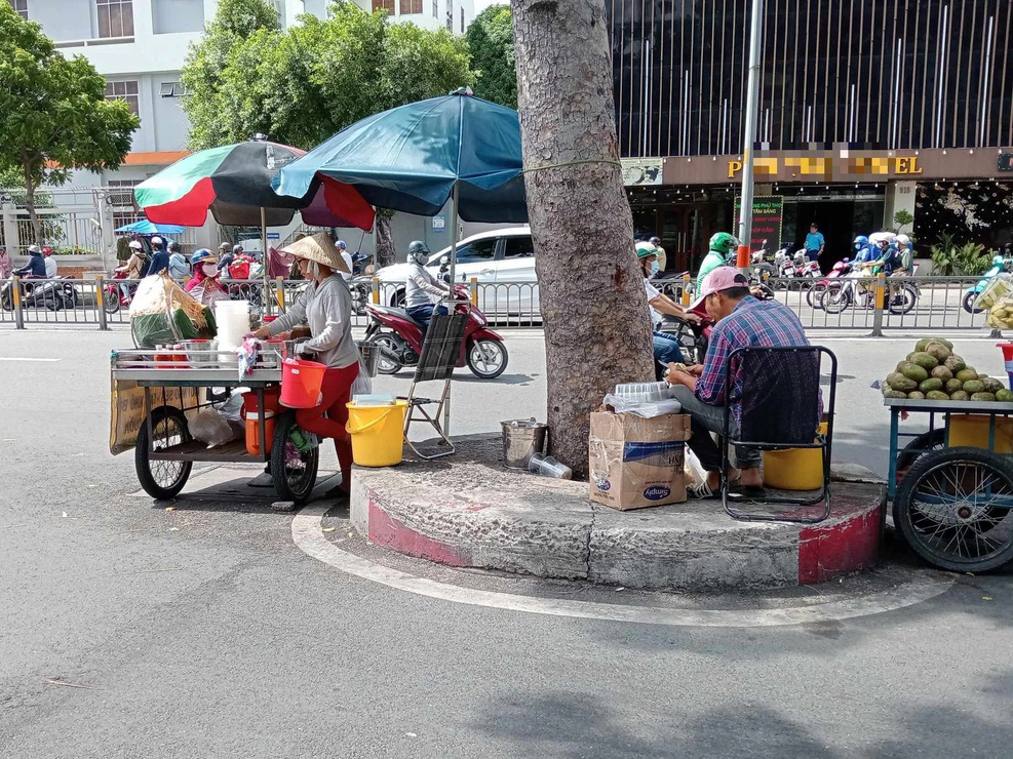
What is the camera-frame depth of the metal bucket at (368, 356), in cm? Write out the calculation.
Edge pixels: (367, 339), (373, 377)
True size across the view ≈ 28.3 cm
Size in the image = √((373 - 367)² + (377 - 339)²) = 38 px
Focal length ≈ 1000 px
Distance = focal length · true size / size in the image = 1000 · 28.3 / 38 = 744.7 cm
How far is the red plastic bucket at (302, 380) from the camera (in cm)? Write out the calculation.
Edge pixels: (300, 358), (300, 409)
True size across the view ≈ 32.7 cm
Size in the image = 409 - 358 = 51 px
Distance = focal length · true size / size in the image = 1000 · 32.7 / 51 = 641.2 cm
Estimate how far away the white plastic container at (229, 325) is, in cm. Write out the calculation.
Edge pixels: (231, 299), (231, 351)
True size across the view ≈ 35.7 cm
Size in the image = 351 - 299 = 52 px
Distance = focal length · true size / size in the image = 1000 · 35.7 / 52 = 686.5 cm
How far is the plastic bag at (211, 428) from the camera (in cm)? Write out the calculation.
Edge pixels: (198, 411), (226, 444)
True size across the view ≈ 30.6 cm
Size in the image = √((226 - 198)² + (444 - 411)²) = 43 px
Distance = focal length · true size / size in the image = 1000 · 30.6 / 43 = 711.6 cm
